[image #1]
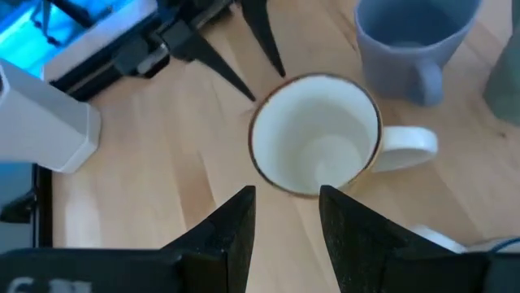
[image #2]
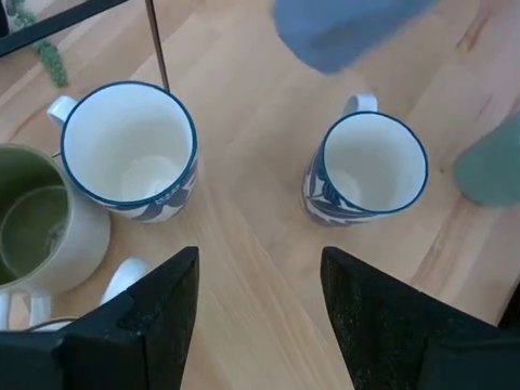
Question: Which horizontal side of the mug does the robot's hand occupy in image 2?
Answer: right

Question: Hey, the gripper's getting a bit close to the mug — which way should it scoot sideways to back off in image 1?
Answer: left

